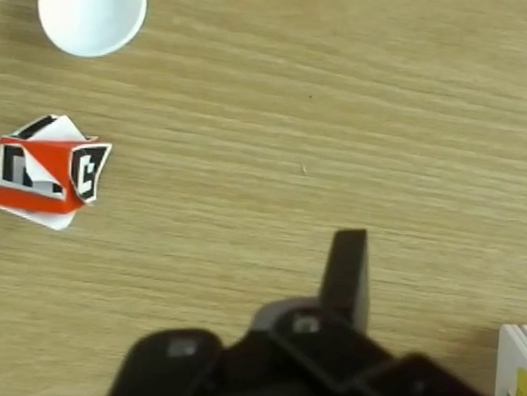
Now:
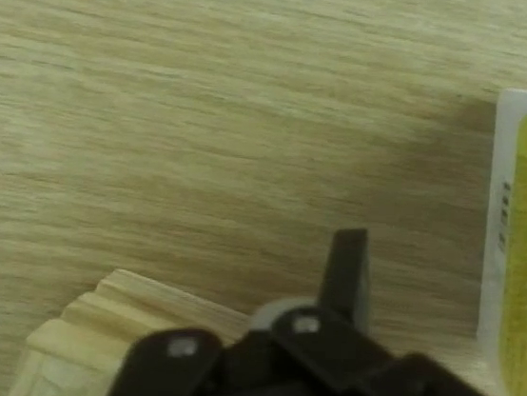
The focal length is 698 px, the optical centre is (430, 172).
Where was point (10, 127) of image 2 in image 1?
hidden
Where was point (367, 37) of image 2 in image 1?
[415, 293]
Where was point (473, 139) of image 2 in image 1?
[483, 351]
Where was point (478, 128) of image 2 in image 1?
[486, 345]
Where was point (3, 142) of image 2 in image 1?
hidden
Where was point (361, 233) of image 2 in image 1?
on the gripper
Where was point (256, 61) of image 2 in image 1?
hidden
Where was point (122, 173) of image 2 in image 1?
hidden
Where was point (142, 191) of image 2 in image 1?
out of view
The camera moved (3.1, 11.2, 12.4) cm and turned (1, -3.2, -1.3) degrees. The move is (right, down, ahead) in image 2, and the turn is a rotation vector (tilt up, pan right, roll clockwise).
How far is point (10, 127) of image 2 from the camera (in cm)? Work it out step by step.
Same point in image 1: hidden, so can't triangulate
Depth by eye ~ 22.6 cm
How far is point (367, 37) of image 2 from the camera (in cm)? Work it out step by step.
Same point in image 1: (415, 293)
Lens distortion: small
Without the rotation = (415, 293) rotated by (-1, 3.2, 1.3) degrees = (451, 306)
Parallax in y = 306 - 37 = 269 px
Pixels from centre = 306 - 172 = 134 px
Depth = (focal length * move down - pixels from centre * move ahead) / parallax = (698 * 11.2 - 134 * 12.4) / 269 = (7817.6 - 1661.6) / 269 = 6156 / 269 = 22.9 cm
